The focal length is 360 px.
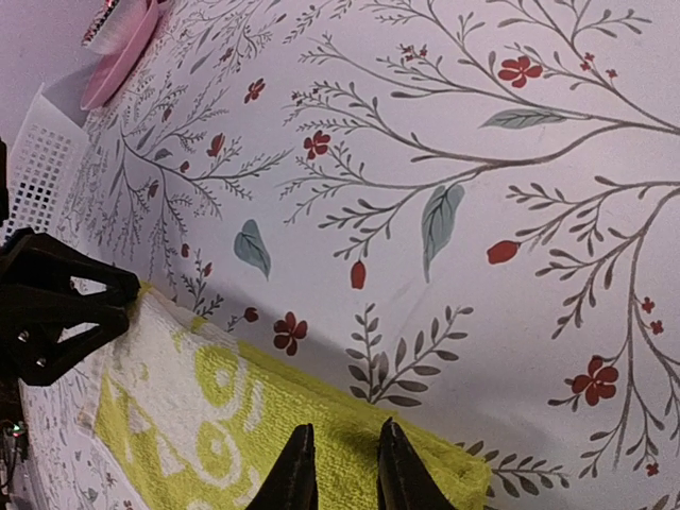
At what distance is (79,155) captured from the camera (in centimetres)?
39.7

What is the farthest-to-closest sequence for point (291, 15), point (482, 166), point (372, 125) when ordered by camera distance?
point (291, 15)
point (372, 125)
point (482, 166)

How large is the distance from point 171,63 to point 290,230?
277mm

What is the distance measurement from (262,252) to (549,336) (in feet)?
0.385

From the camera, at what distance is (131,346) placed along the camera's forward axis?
174mm

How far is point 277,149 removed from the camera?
169 mm

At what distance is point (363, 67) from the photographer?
15.2cm

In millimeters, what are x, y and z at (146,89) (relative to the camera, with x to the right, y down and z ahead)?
(-209, -174, 322)

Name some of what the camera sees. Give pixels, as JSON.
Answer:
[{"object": "bowl", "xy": [117, 53]}]

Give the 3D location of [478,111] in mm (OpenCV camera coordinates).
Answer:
(49, -50, 116)

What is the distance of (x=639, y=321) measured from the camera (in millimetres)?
74

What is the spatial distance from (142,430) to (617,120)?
0.247m

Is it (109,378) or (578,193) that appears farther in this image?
(109,378)

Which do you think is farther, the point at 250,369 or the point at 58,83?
the point at 58,83

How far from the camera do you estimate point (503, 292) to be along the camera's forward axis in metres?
0.099

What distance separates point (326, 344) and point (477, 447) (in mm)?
63

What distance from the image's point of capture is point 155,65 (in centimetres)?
33.3

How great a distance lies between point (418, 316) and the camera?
0.367 feet
